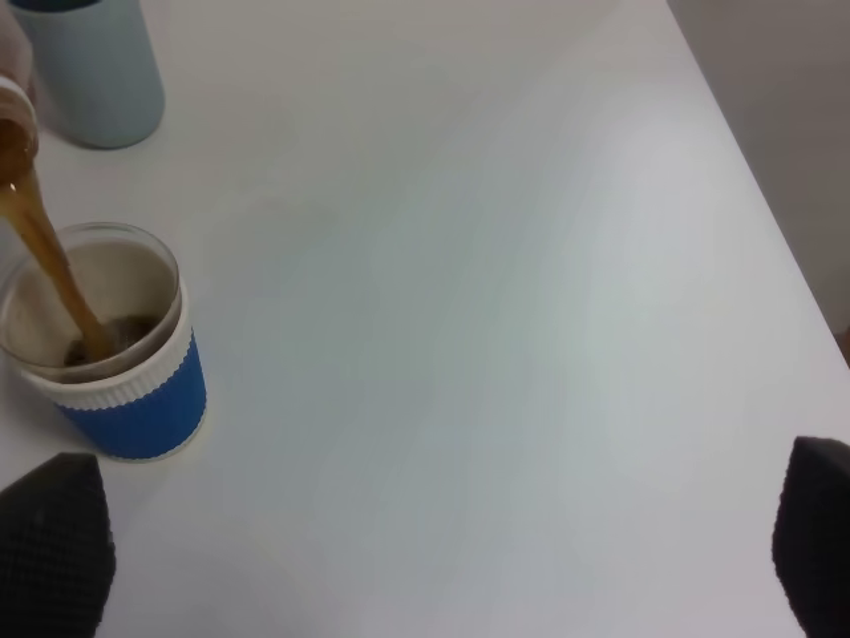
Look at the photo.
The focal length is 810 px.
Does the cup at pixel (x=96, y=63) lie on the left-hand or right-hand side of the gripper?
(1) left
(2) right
1
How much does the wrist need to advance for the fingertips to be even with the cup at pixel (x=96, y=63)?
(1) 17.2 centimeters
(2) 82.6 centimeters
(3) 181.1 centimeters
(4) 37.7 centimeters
4
